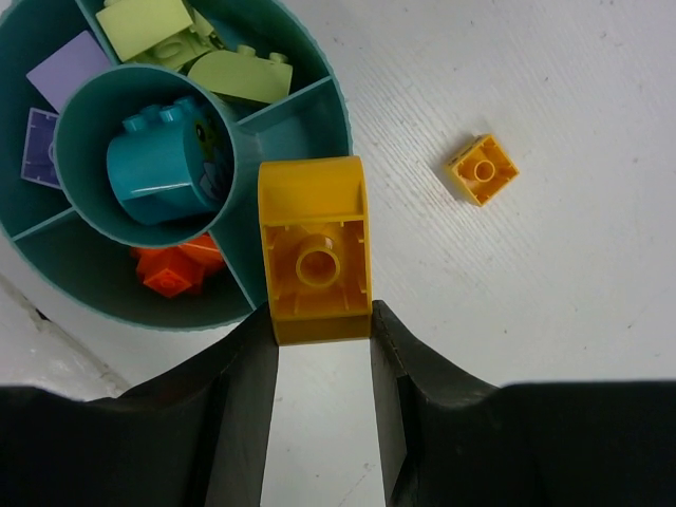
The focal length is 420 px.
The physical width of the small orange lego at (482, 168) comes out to 1.4 inches.
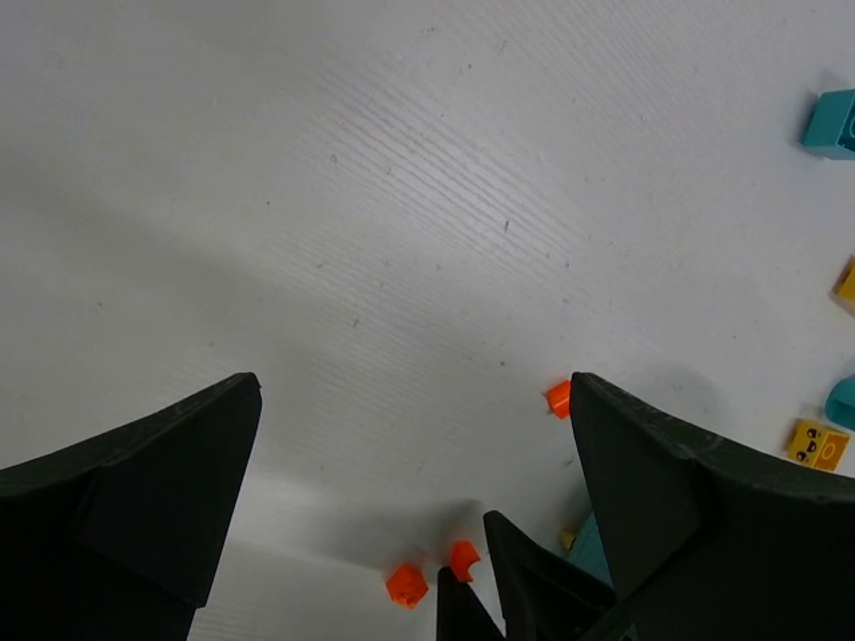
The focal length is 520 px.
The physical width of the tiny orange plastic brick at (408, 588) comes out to 0.8 inches.
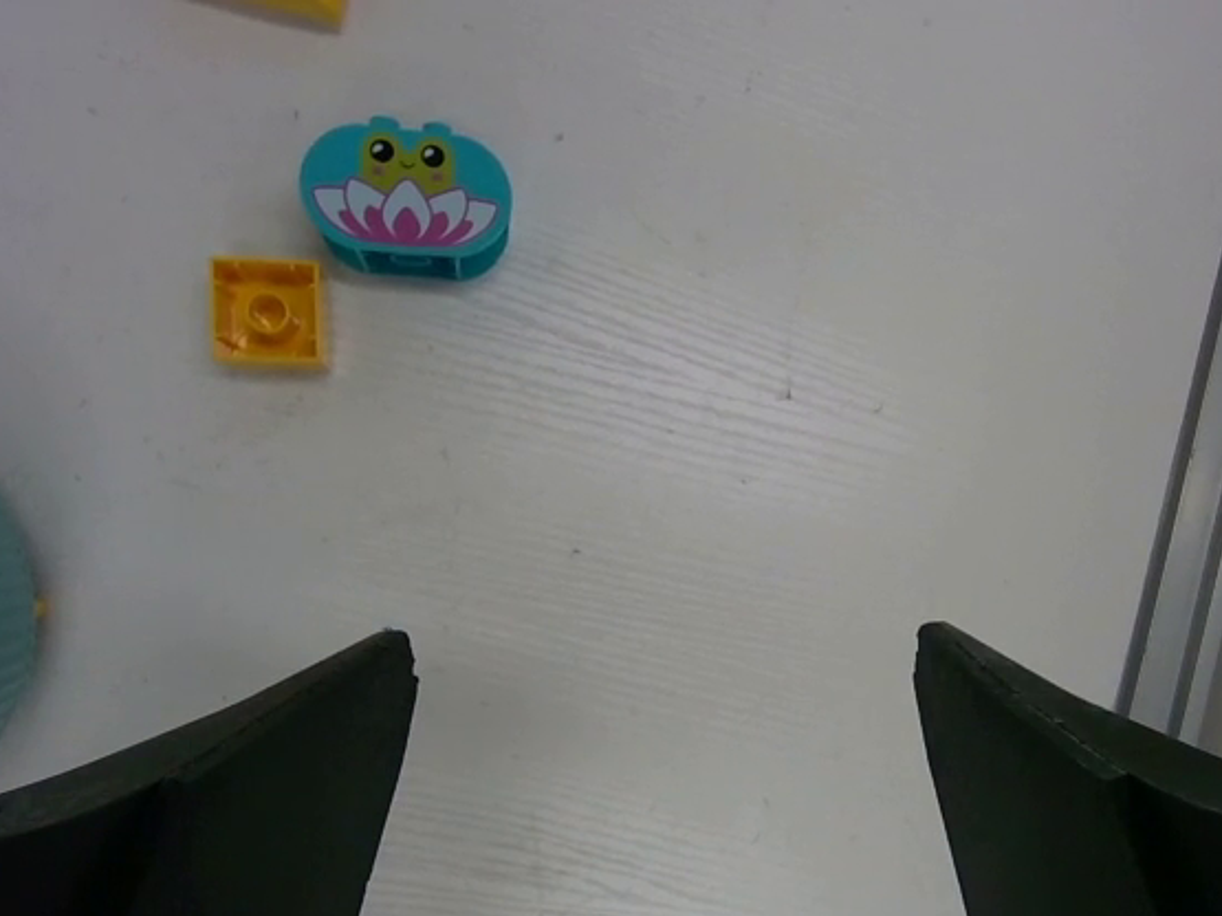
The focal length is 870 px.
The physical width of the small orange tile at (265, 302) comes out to 1.3 inches.
